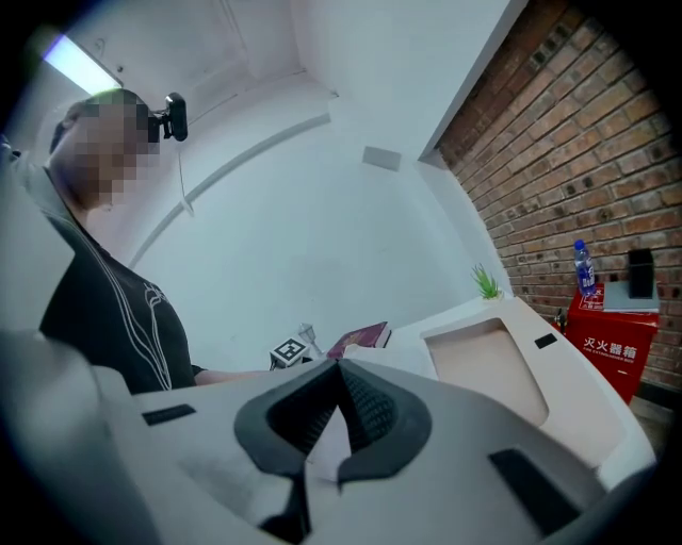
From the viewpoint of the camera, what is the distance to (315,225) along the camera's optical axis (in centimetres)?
87.2

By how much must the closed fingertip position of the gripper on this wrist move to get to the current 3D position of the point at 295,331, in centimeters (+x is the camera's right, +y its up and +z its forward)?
(-24.9, -26.9, 73.6)

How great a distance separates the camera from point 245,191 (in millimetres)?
886

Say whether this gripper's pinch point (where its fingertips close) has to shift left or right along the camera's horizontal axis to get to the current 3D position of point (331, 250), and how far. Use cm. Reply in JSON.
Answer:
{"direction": "left", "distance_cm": 4.8}

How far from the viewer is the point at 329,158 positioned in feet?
2.944

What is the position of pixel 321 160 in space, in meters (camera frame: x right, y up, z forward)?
(-0.132, 0.722, 0.896)

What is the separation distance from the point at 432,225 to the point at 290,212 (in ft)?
2.729

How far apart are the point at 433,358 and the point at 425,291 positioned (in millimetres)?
606

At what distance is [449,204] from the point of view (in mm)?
725

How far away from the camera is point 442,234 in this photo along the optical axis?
0.819 metres

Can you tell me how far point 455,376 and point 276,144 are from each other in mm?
1455

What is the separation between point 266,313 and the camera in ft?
2.783

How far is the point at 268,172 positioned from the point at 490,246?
140.9 centimetres

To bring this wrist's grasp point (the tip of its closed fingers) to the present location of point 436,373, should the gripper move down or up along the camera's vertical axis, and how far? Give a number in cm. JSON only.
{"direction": "down", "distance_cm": 14.9}

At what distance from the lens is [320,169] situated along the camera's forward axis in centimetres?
89.2

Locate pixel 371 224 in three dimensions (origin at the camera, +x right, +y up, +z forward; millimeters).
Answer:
(164, 278, 872)

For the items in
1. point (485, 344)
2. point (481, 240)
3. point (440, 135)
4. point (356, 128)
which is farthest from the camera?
point (356, 128)

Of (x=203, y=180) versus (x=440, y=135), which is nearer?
(x=440, y=135)

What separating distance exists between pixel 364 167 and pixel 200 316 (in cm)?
143.6

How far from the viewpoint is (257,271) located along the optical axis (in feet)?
2.819

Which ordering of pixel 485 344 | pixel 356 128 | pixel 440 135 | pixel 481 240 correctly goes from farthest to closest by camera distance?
1. pixel 356 128
2. pixel 481 240
3. pixel 440 135
4. pixel 485 344

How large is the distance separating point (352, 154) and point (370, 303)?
0.935 meters

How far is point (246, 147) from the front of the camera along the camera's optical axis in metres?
0.856

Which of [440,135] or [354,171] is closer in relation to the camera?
[440,135]

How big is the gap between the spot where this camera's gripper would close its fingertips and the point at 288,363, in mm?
223

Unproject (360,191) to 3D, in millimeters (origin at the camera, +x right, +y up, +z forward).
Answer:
(110, 486, 883)

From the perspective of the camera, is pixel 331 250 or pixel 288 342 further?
pixel 331 250
